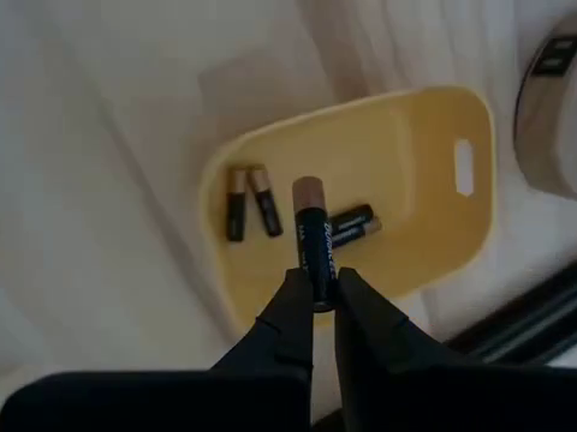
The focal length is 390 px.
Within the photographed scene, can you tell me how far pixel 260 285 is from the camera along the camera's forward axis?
0.241 metres

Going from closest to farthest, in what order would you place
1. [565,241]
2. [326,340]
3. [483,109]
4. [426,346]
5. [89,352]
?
[426,346] < [483,109] < [89,352] < [326,340] < [565,241]

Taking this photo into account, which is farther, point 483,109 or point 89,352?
point 89,352

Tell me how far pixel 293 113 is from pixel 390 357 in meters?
0.183

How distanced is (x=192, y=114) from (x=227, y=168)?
35 mm

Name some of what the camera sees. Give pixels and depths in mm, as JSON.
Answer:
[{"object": "yellow tray", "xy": [418, 180], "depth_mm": 254}, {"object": "dark battery", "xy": [313, 238], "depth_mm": 110}]

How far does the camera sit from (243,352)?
0.204 ft

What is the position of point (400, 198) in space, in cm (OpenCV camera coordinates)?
(7.4, -1.1, 26.0)

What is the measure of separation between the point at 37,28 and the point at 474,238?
0.245 m

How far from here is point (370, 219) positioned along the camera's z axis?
0.825 feet

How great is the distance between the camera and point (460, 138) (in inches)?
8.54

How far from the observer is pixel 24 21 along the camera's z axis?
170mm

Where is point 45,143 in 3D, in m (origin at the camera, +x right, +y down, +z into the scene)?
(-0.119, -0.035, 0.187)

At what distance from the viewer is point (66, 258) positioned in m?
0.206

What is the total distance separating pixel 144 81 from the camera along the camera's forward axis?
0.194 metres

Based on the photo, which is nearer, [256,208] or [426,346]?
[426,346]

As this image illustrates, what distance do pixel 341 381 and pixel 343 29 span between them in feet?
0.640

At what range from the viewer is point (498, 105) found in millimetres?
273
